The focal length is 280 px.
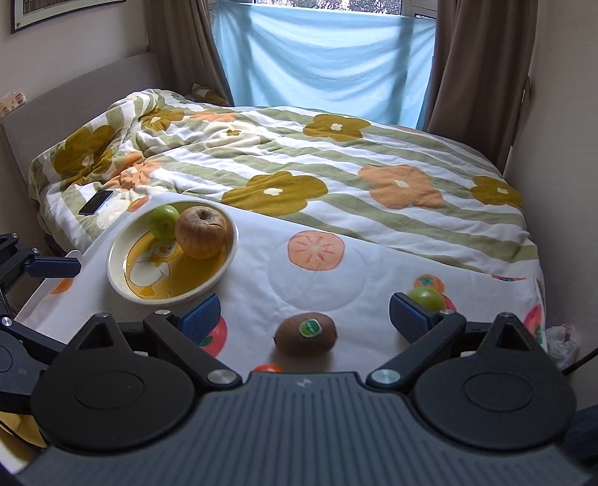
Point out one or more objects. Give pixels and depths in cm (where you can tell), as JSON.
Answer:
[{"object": "dark phone", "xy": [95, 202], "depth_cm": 76.7}, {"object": "bowl", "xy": [112, 269], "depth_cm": 31.8}, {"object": "crumpled plastic bag", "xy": [561, 337]}, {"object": "floral quilt", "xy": [336, 157], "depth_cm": 97.2}, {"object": "kiwi", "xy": [305, 334], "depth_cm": 26.4}]

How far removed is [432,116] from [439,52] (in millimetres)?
353

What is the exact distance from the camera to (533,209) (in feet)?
2.85

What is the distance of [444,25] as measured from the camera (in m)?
0.93

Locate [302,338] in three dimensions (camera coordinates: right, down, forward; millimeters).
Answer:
(0, 107, 263)

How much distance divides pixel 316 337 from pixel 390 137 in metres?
1.03

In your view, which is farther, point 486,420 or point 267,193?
point 267,193

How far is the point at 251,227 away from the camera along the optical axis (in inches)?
17.03

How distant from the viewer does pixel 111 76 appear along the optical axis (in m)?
1.06

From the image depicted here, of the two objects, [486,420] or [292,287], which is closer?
[486,420]

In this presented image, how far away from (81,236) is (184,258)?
58.8 centimetres

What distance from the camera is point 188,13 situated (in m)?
1.17

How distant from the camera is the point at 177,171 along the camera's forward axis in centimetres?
92.9

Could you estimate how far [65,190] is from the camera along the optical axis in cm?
76.7

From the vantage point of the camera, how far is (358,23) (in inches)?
45.61

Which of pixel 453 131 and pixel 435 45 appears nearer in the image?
pixel 435 45

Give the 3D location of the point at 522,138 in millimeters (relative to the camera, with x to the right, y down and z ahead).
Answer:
(1063, -447, 971)

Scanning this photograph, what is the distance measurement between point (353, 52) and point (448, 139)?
2.265 ft
